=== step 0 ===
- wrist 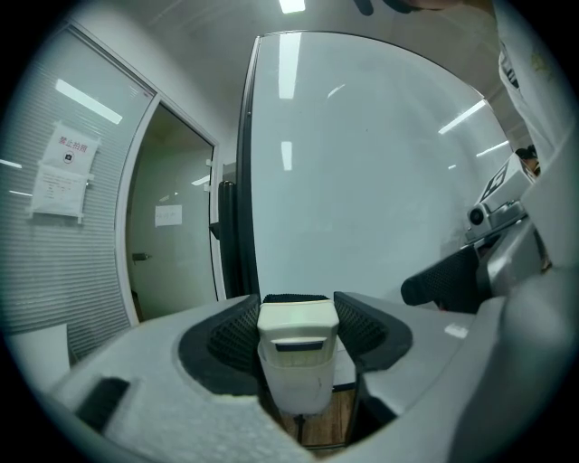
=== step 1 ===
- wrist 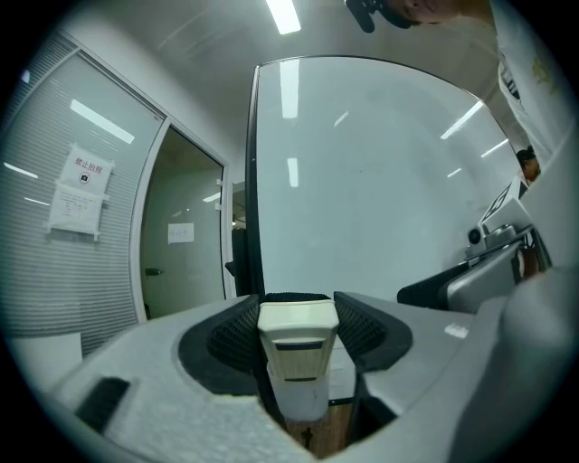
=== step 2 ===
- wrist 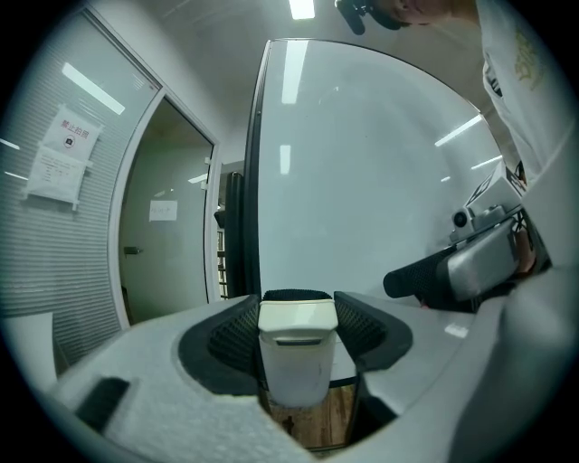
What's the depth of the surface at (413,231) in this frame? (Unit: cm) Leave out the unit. 15.5
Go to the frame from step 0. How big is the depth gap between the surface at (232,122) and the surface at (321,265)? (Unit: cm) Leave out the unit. 132.7
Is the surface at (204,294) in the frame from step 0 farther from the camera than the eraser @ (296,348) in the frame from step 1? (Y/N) Y
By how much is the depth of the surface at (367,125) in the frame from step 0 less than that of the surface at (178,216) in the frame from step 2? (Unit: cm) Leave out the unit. 97.6
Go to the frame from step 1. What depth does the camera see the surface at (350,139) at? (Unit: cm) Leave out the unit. 18.9
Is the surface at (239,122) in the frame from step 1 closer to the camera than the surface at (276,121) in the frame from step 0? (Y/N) N
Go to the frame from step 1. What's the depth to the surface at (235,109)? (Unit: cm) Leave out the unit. 137.6
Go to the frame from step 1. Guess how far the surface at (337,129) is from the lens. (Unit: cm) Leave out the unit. 19.5
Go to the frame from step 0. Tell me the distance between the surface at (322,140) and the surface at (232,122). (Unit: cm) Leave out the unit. 206.6
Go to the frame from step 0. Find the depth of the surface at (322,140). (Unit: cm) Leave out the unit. 15.4
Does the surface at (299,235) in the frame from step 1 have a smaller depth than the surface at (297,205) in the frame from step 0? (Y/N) N
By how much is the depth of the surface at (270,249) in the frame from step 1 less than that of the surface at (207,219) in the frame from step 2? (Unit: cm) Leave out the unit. 119.8
